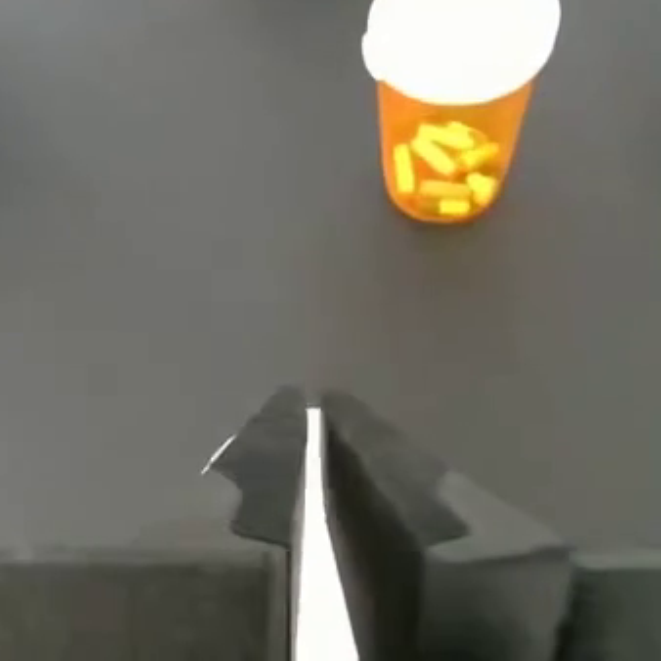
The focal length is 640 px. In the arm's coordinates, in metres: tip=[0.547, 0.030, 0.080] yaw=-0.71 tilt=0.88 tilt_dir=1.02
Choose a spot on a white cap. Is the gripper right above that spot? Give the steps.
White cap: pixel (458, 44)
Where the gripper would land: (339, 518)
Error right in the picture: about 0.042 m
Error up in the picture: about 0.098 m
Picture right, in the arm's axes = (cos(yaw), sin(yaw)) = (cos(-0.71), sin(-0.71)) = (0.758, -0.652)
Picture up, in the arm's axes = (-sin(yaw), cos(yaw)) = (0.652, 0.758)
Move = error right * picture right + error up * picture up = 0.042 * (0.758, -0.652) + 0.098 * (0.652, 0.758) = (0.096, 0.047) m
New position = tip + move = (0.547, 0.030) + (0.096, 0.047) = (0.643, 0.077) m
Length of the move = sqrt(0.096^2 + 0.047^2) = 0.107 m
Lined up (within 0.02 m)? 0.107 >= 0.02, so no
